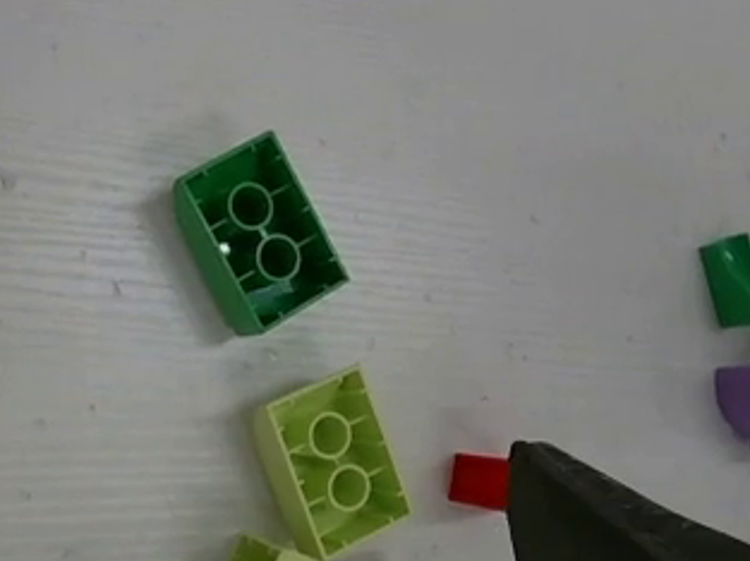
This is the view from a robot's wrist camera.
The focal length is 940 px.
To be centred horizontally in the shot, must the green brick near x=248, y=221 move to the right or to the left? right
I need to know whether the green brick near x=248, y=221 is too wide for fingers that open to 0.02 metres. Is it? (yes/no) yes
